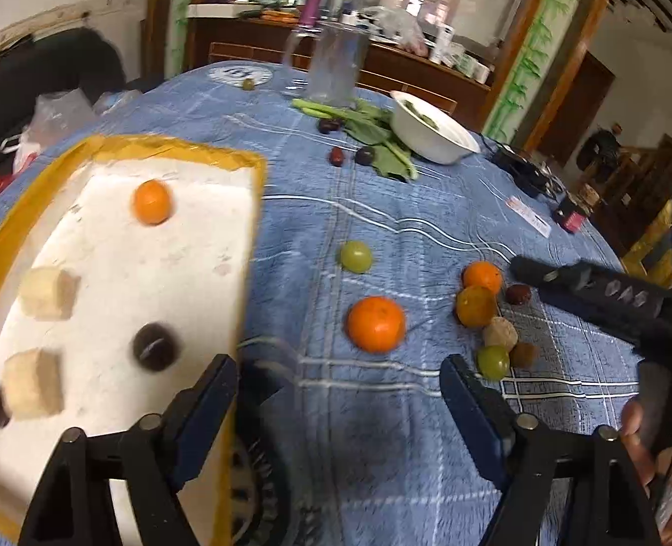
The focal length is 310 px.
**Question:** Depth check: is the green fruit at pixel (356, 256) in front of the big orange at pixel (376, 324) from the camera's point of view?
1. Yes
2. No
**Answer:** 2. No

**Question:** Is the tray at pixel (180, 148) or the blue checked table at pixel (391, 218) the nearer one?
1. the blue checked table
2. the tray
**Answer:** 2. the tray

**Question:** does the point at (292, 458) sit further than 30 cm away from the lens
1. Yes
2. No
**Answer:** 2. No

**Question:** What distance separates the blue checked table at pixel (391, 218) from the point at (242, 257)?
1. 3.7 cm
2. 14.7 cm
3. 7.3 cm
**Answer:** 2. 14.7 cm

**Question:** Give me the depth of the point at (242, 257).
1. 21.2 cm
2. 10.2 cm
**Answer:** 1. 21.2 cm

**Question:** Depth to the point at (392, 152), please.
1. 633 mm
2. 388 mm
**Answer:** 2. 388 mm

